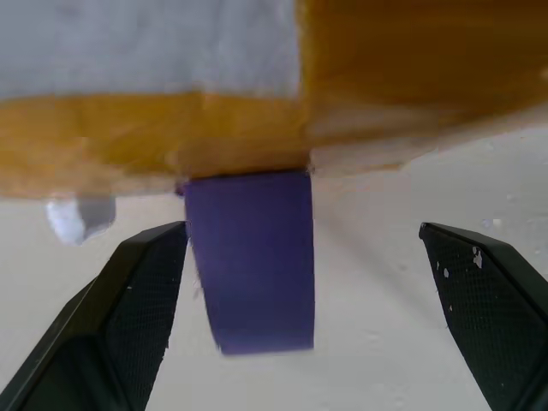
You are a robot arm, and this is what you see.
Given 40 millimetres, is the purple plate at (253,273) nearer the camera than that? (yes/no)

No.

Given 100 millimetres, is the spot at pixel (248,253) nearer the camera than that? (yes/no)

Yes.

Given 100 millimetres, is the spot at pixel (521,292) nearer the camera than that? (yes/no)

Yes.

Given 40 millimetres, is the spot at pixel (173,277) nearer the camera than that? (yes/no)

No.

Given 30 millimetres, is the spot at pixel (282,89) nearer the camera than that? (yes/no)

No.

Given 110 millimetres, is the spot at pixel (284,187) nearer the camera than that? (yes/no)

Yes.

